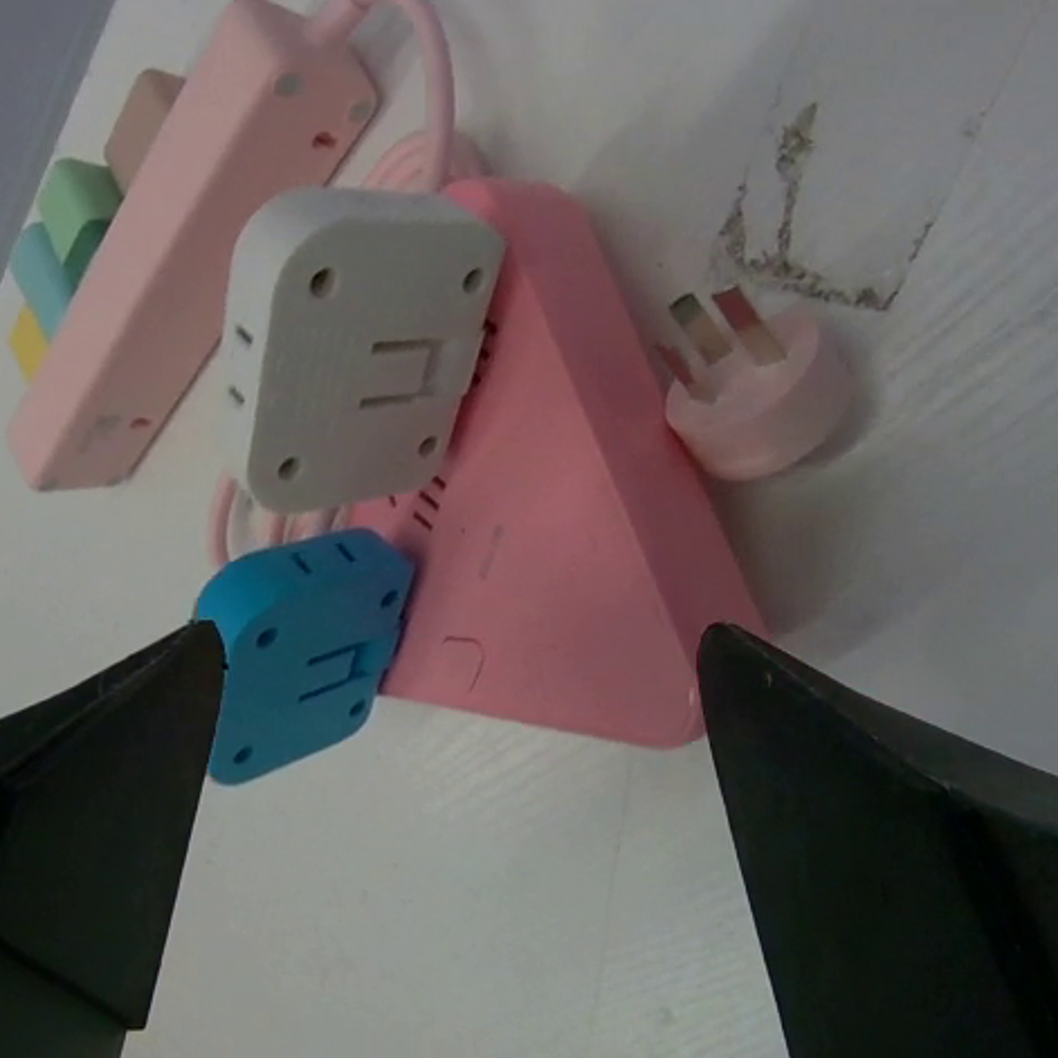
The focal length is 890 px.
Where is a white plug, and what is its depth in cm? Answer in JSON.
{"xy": [356, 302], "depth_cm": 16.0}
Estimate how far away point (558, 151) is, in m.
0.23
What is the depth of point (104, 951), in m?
0.10
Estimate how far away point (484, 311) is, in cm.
18.3
